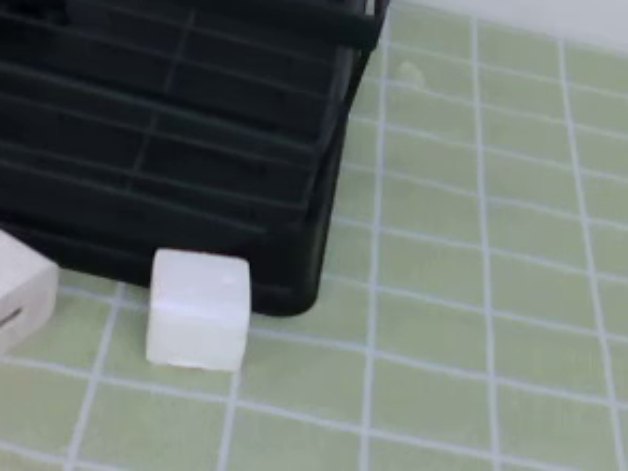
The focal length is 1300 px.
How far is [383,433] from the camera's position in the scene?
1.523ft

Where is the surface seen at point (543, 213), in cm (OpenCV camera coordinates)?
(10.4, -1.0, 59.4)

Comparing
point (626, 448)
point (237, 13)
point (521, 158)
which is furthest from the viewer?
point (521, 158)

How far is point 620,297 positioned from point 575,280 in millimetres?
21

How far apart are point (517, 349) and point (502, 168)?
124 millimetres

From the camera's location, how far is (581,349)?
0.526 meters

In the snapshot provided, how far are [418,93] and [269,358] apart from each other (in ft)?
0.706

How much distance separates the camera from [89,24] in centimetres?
59.2

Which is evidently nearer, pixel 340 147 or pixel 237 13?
pixel 237 13

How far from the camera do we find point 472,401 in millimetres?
488

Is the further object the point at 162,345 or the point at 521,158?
the point at 521,158

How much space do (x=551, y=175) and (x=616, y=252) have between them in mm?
56

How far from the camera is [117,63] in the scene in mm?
574

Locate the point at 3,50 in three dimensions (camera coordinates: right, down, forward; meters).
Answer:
(-0.132, -0.078, 0.563)

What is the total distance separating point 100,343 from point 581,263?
223 mm

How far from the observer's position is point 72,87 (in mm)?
529

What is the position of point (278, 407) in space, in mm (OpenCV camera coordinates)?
(-13, 61, 462)

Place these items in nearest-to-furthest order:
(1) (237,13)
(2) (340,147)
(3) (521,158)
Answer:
(1) (237,13)
(2) (340,147)
(3) (521,158)

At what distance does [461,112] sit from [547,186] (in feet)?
0.201

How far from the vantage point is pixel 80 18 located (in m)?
0.595

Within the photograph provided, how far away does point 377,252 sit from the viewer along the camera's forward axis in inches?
21.40

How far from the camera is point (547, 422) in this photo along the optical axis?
1.603 feet
